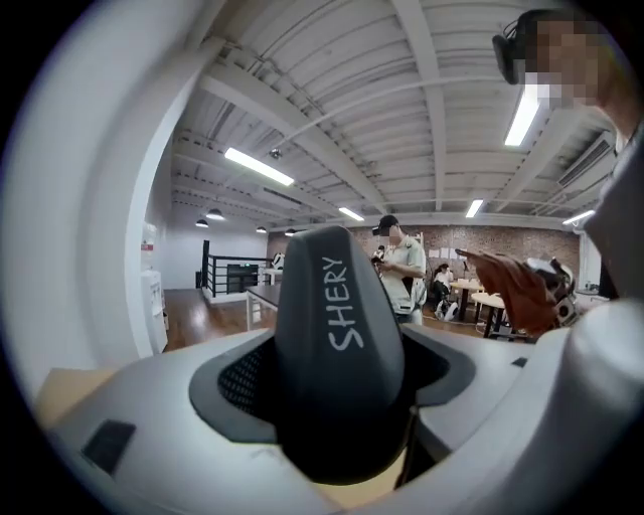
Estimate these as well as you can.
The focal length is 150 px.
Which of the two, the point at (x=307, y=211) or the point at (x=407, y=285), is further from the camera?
point at (x=307, y=211)
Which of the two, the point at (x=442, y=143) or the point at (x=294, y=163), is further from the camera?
point at (x=294, y=163)
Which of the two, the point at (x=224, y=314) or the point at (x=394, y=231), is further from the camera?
point at (x=224, y=314)
